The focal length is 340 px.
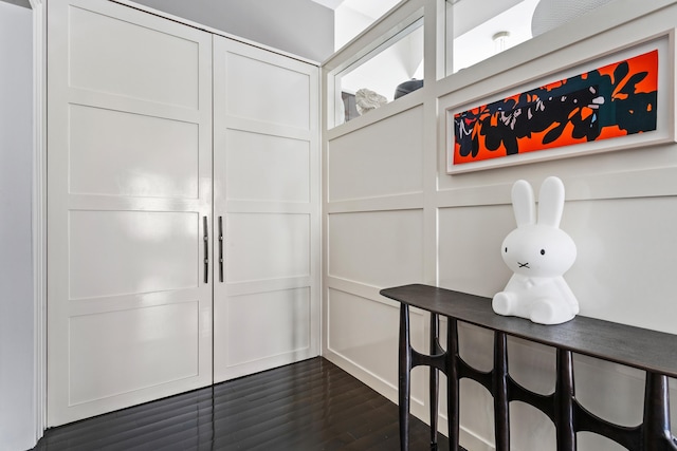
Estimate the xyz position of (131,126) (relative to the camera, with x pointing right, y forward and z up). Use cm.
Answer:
(-126, 204, 60)

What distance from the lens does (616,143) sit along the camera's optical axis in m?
1.11

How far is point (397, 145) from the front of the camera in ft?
6.60

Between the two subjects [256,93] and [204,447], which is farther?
[256,93]

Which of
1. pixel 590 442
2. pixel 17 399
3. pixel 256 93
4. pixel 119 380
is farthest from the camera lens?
pixel 256 93

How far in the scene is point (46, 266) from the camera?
1810 mm

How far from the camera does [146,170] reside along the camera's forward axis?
208 cm

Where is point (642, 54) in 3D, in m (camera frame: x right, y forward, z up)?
(0.96, 1.06, 0.54)

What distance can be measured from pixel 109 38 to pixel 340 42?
192 centimetres

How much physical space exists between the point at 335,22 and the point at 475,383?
314 cm

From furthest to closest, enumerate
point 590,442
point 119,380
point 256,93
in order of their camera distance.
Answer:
1. point 256,93
2. point 119,380
3. point 590,442

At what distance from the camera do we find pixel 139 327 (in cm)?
207

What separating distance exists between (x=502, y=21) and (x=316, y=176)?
63.7 inches

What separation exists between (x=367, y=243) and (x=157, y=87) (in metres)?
1.67

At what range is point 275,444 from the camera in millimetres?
1690

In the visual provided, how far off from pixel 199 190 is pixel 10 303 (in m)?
1.09

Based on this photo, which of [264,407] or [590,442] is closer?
[590,442]

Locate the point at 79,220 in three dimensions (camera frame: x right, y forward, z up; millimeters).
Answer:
(-1464, 1898, 30)

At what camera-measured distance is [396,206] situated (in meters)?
2.01

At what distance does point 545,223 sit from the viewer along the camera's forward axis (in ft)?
3.90

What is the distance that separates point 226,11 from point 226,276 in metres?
2.00

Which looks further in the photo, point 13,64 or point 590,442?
point 13,64

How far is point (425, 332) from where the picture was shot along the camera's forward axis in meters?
1.83
